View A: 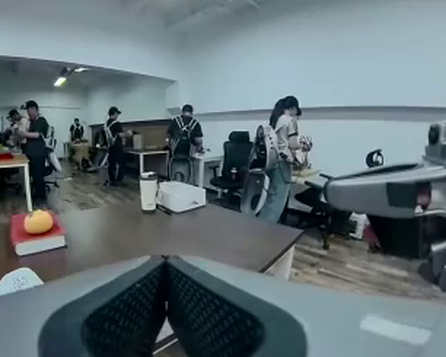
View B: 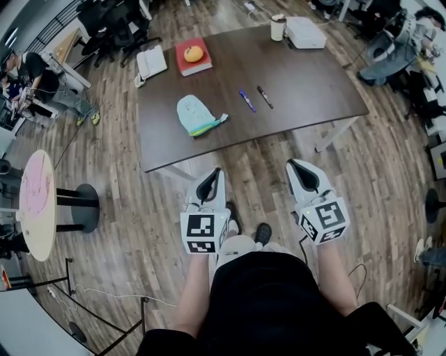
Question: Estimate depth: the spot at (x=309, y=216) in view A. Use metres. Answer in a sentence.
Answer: The spot at (x=309, y=216) in view A lies at roughly 2.82 meters from the camera.

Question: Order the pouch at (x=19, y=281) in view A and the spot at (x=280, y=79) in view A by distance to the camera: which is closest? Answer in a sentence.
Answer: Looking at the pouch at (x=19, y=281) in view A and the spot at (x=280, y=79) in view A, the camera sits closer to the pouch at (x=19, y=281) in view A.

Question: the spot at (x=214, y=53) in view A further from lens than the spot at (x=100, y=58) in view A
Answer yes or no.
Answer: yes

